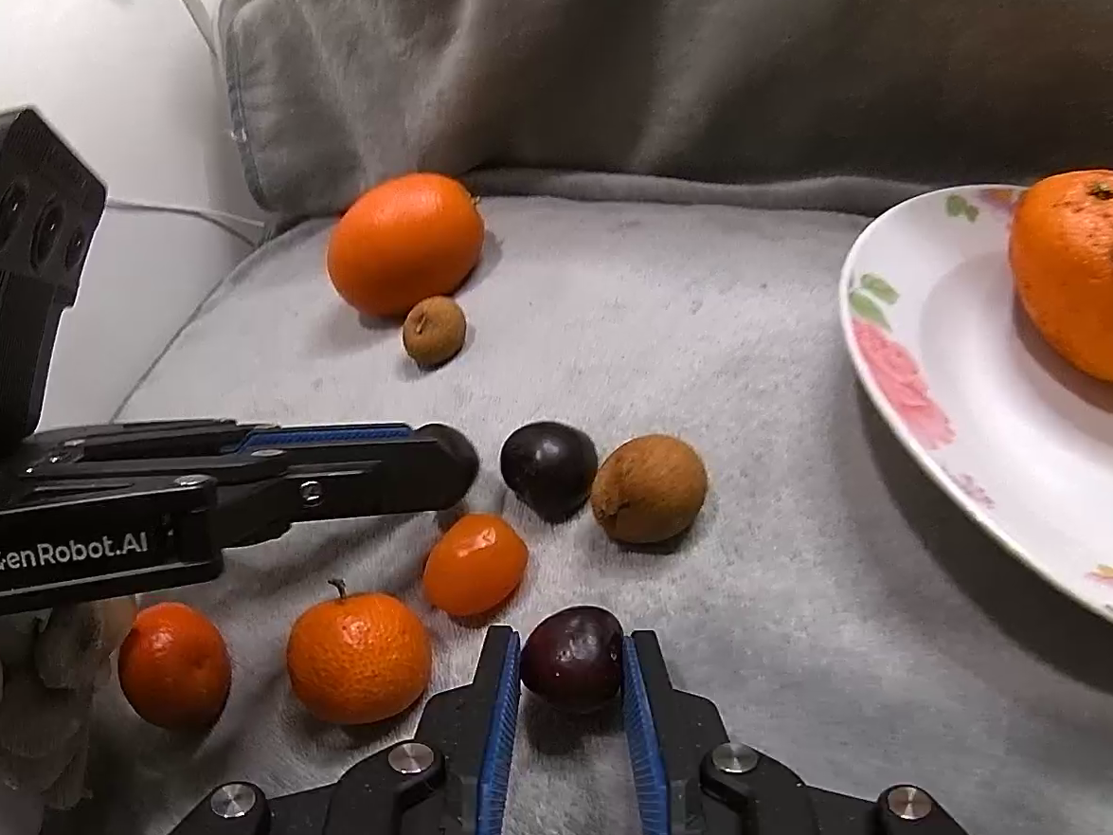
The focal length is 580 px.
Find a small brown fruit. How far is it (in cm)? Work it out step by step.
Position in the image: (652, 484)
Edge pixels: (592, 508), (705, 471)
Apparent size = √((705 − 592)² + (508 − 471)²) = 119 px
Physical size ≈ 2.9 cm
Distance from the camera = focal length × physical size / apparent size = 580 × 2.9 / 119 = 14.1 cm
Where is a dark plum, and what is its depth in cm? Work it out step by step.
Position in the image: (572, 655)
Edge pixels: (570, 709), (572, 606)
Apparent size = √((572 − 570)² + (709 − 606)²) = 103 px
Physical size ≈ 2.2 cm
Distance from the camera = focal length × physical size / apparent size = 580 × 2.2 / 103 = 12.4 cm
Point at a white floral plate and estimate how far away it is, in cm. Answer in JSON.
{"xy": [967, 381], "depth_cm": 13.8}
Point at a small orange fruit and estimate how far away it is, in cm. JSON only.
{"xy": [409, 240], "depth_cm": 22.4}
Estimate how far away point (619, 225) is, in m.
0.245
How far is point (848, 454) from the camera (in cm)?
14.6
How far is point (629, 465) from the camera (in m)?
0.138
